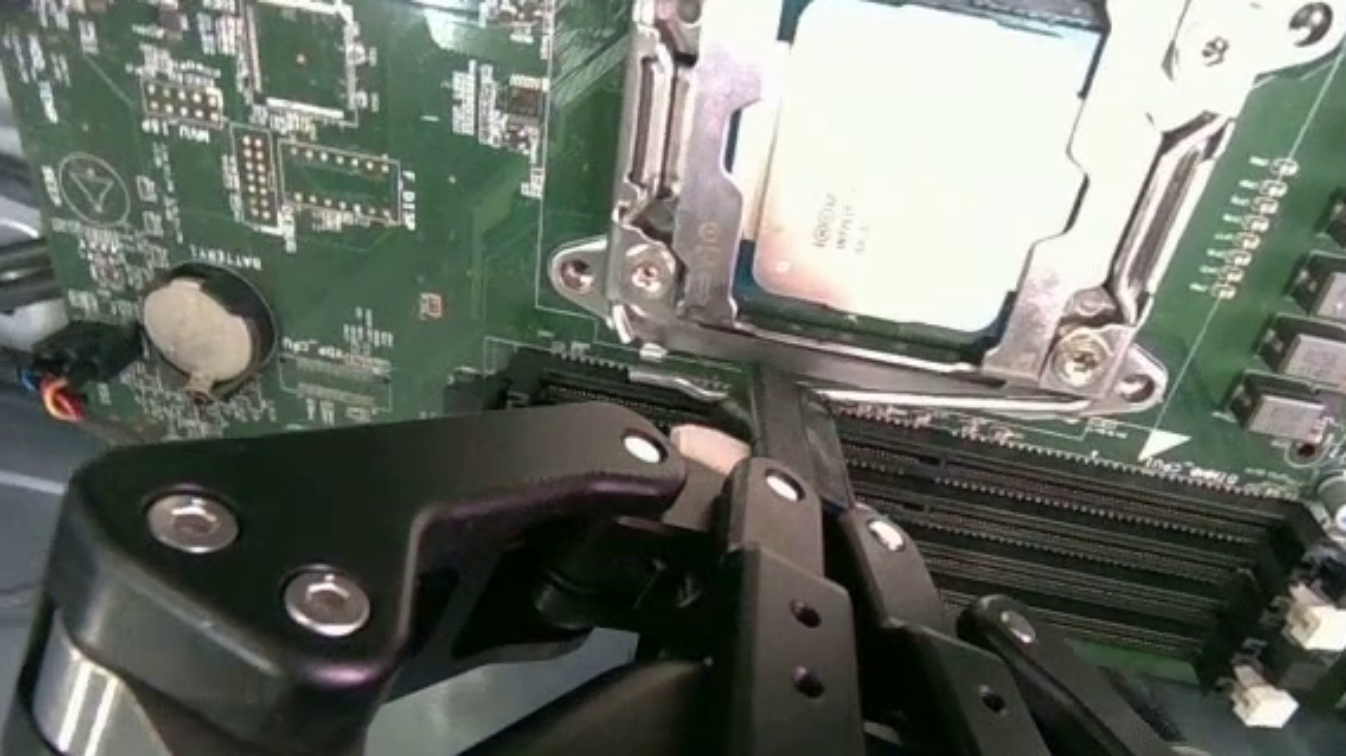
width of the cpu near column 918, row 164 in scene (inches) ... 2
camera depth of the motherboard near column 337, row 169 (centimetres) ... 15
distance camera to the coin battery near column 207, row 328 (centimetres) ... 17
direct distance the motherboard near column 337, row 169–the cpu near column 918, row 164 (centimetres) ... 9
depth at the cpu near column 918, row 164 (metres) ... 0.13
